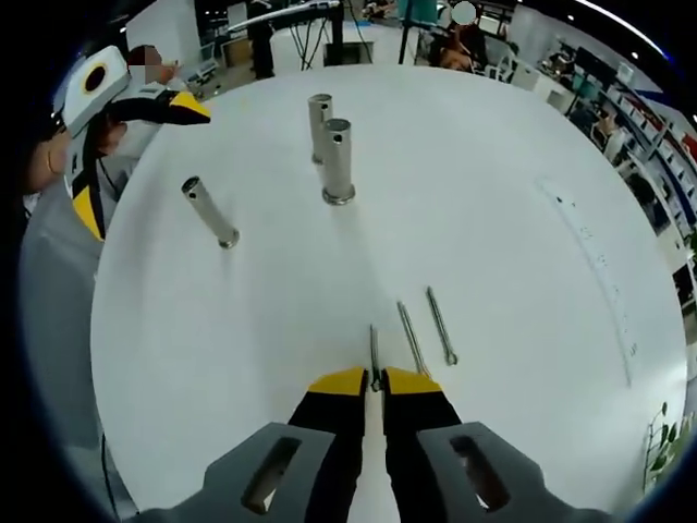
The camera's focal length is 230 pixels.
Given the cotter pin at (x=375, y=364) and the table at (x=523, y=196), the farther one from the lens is the table.
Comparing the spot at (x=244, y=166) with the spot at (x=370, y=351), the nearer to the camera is the spot at (x=370, y=351).
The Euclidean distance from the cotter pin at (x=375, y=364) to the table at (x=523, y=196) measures 0.22 m.
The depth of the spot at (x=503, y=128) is 0.27 m.
